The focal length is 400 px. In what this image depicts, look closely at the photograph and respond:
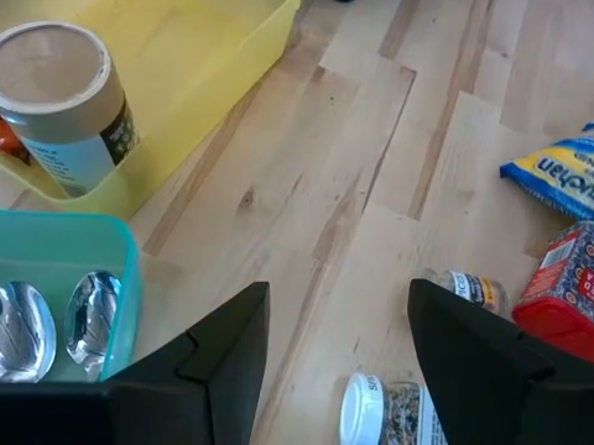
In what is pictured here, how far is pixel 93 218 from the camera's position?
0.683ft

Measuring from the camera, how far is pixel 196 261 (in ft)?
0.91

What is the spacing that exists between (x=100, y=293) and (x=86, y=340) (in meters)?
0.03

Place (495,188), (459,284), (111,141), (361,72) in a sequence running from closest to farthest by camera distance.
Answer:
(111,141) → (459,284) → (495,188) → (361,72)

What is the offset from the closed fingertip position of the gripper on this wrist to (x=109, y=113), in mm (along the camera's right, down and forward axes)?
(-107, -76, 95)

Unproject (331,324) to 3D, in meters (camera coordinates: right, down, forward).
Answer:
(0.023, 0.069, 0.271)

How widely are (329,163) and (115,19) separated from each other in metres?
0.23

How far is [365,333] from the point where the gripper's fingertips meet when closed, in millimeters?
175

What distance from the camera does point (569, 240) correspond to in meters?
0.28

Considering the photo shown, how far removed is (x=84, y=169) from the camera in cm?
22.3

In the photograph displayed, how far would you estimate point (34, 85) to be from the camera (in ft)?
0.61

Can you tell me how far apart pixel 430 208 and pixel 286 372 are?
16.9 centimetres

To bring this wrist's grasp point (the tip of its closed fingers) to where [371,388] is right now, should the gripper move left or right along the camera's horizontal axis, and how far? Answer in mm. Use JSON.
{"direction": "right", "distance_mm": 29}

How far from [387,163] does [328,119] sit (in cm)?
6.4

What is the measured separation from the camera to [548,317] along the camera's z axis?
0.26 meters

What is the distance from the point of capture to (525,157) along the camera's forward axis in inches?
13.01

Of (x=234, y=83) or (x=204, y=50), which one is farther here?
(x=204, y=50)

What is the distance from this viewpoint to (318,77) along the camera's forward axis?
36.2 centimetres

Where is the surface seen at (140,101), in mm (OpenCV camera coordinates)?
(-127, -97, 326)

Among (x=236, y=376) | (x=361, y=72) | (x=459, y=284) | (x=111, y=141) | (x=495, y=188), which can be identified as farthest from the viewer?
(x=361, y=72)

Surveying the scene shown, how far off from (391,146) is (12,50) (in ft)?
0.86

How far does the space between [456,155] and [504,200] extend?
0.06m

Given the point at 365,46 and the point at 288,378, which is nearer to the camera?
the point at 288,378

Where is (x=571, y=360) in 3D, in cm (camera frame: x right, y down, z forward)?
(4.4, 2.2, 6.2)

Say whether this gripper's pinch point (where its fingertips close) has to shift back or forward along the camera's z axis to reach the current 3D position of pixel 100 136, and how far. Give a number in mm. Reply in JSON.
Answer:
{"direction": "forward", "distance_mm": 100}

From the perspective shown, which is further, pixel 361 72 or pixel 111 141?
pixel 361 72

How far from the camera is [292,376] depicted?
254 mm
